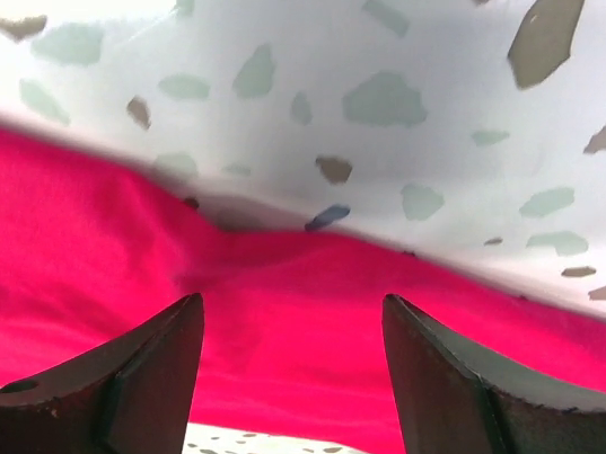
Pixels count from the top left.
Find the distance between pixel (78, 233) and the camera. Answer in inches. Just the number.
5.4

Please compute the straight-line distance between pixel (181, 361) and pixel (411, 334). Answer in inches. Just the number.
2.4

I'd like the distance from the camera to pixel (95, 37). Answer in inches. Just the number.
3.8

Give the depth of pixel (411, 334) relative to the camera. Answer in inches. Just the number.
4.4

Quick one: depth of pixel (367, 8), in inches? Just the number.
3.5

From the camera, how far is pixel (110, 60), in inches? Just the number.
3.9

